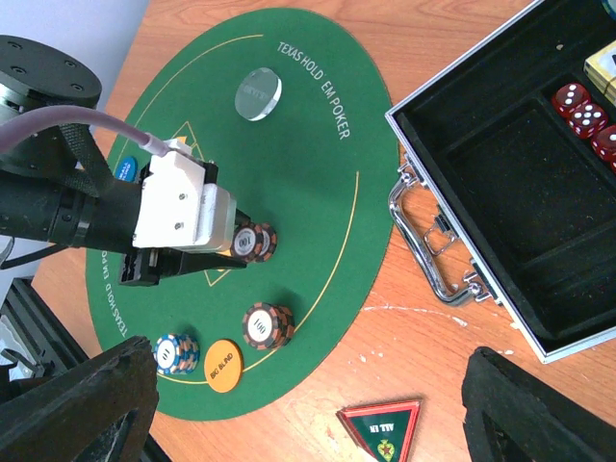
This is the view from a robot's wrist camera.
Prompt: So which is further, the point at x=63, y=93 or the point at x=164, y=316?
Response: point at x=164, y=316

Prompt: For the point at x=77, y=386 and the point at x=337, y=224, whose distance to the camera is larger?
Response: point at x=337, y=224

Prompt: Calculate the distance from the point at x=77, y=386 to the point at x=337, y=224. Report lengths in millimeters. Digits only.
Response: 279

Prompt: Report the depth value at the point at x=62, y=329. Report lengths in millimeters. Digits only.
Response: 560

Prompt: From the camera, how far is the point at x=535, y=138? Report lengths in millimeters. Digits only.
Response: 260

